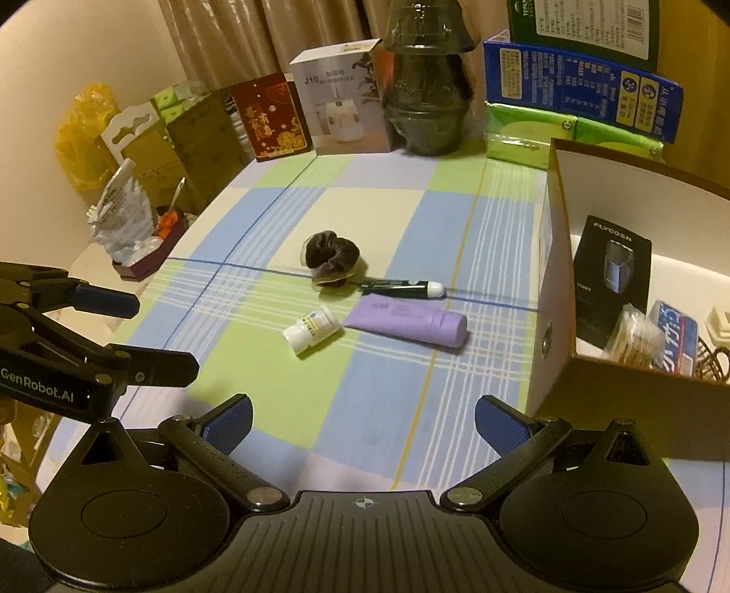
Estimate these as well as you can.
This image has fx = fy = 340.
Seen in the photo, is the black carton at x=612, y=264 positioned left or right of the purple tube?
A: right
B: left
A
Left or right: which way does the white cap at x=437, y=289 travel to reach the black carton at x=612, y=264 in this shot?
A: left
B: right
B
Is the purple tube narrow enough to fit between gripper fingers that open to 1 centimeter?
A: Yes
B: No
B
